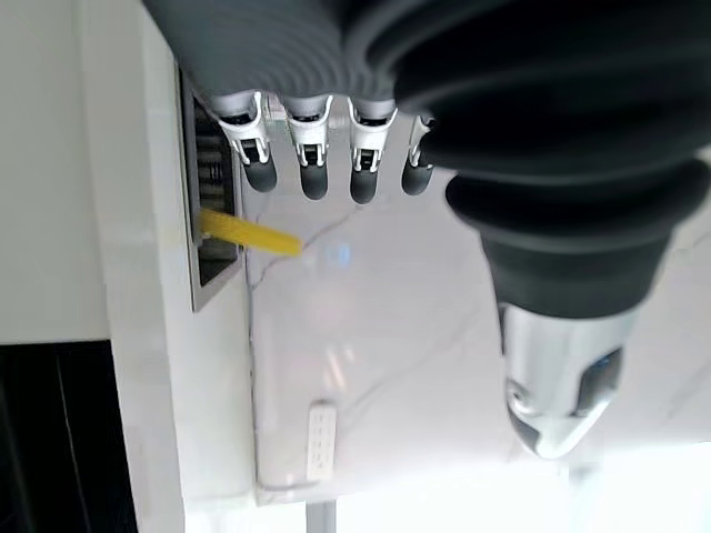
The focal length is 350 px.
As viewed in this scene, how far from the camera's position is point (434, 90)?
6.1cm

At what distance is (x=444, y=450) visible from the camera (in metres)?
0.961

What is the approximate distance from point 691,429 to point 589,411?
1288 mm

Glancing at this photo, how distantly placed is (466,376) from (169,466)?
772 millimetres

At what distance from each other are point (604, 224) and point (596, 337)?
0.231 feet

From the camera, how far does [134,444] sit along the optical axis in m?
0.274

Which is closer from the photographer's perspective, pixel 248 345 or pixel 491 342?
pixel 248 345

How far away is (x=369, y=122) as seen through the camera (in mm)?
158

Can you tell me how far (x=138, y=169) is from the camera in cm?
24.6

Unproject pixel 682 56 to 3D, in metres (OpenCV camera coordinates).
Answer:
(0.038, -0.028, 0.041)

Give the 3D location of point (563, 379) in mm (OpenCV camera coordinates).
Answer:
(83, 38, 146)

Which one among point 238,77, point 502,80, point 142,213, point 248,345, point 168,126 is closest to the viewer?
point 502,80

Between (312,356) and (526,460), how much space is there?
0.688m

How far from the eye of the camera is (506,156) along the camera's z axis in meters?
0.063

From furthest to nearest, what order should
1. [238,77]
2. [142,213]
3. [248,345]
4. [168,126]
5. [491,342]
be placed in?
[491,342], [248,345], [168,126], [142,213], [238,77]

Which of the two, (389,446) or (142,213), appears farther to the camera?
(389,446)

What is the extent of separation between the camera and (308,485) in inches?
35.32

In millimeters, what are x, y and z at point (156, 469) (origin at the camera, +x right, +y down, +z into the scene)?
(-172, 150, 287)

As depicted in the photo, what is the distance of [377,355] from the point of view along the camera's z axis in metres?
0.889

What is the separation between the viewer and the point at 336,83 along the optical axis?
0.074 metres

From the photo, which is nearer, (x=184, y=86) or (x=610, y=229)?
(x=610, y=229)

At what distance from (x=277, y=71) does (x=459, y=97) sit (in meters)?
0.038

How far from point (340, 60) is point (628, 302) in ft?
0.357
